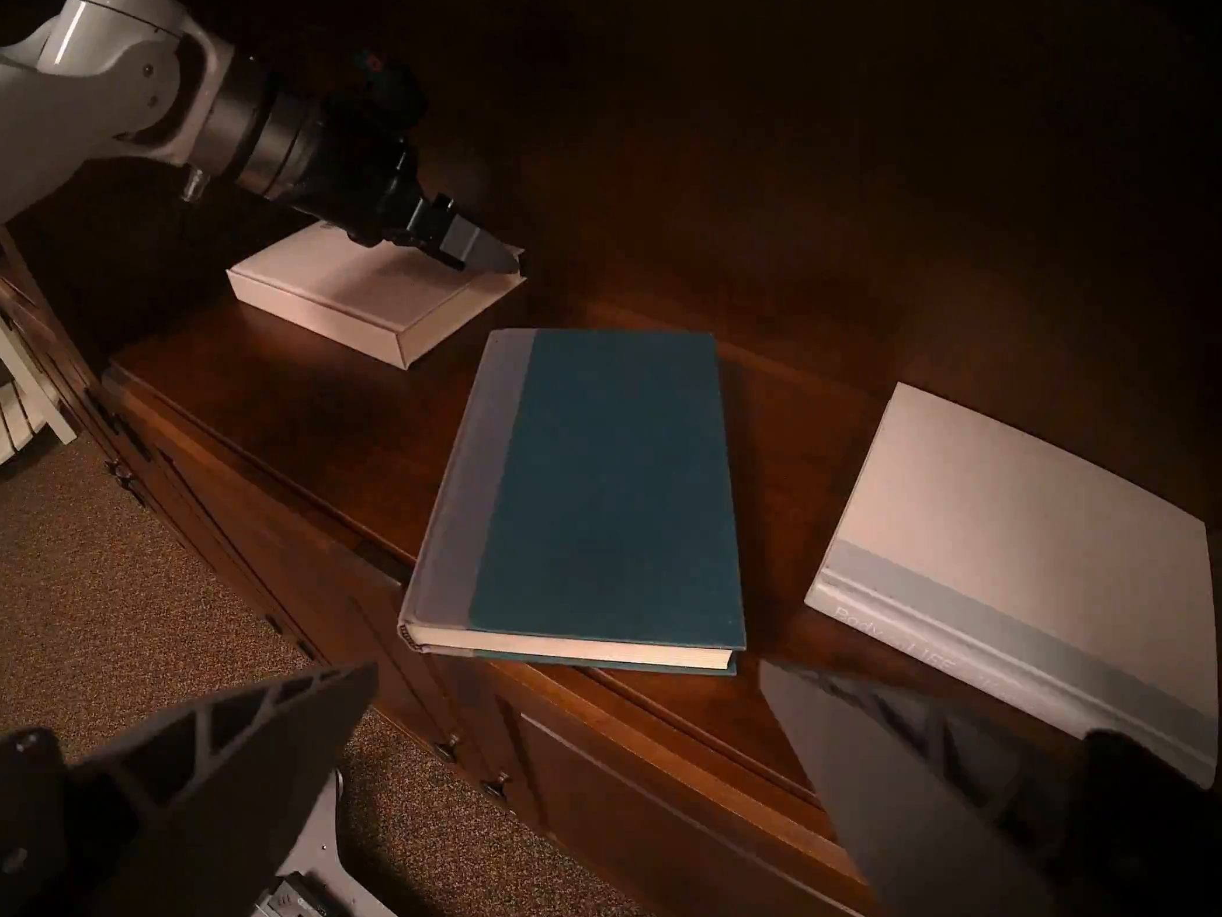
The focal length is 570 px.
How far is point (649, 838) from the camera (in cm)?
39.7
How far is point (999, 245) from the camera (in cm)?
28.4
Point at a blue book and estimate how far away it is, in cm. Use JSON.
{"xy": [580, 542], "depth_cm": 28.6}
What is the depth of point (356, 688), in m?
0.099
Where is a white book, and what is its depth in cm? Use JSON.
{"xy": [990, 554], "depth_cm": 28.4}
